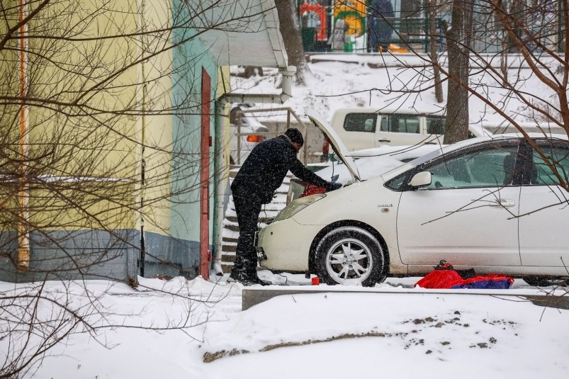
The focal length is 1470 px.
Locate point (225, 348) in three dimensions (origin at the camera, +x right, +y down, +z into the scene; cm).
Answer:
(-44, 120, 1106)

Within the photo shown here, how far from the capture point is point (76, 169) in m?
9.93

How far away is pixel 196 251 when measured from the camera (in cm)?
2077

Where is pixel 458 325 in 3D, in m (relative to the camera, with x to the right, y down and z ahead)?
(1.33, 1.05, 11.27)

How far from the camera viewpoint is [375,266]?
15.3 meters

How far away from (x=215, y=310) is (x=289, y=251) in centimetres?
316

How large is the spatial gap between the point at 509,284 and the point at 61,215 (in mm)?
5720

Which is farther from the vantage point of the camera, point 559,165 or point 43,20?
point 43,20

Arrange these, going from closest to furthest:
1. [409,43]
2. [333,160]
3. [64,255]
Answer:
[409,43], [64,255], [333,160]

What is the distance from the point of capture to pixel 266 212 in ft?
86.5

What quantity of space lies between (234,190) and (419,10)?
27.1 feet

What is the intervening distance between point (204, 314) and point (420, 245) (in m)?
3.58

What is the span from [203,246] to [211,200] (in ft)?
11.1

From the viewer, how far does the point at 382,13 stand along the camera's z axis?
989 cm

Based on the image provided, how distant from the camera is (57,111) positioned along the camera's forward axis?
26.0 ft

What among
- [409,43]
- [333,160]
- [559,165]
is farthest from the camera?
[333,160]

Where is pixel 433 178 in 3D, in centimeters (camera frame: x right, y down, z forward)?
(158, -11, 1561)

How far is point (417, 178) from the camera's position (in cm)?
1500

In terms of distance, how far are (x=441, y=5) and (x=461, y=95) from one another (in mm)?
8254

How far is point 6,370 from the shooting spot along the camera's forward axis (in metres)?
8.93

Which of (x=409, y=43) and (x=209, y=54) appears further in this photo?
(x=209, y=54)

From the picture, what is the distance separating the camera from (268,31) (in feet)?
60.6

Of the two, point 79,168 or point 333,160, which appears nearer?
point 79,168
